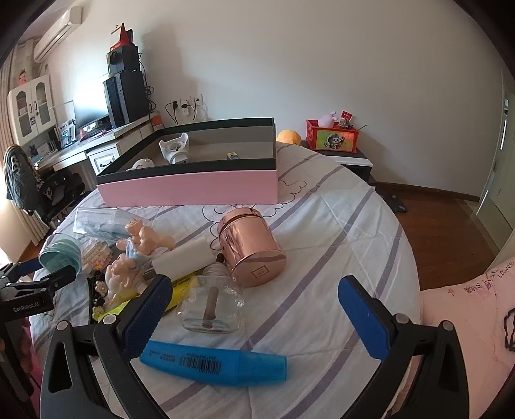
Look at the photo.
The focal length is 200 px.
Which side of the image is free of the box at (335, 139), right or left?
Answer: left
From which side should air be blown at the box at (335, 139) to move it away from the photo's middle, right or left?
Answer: left
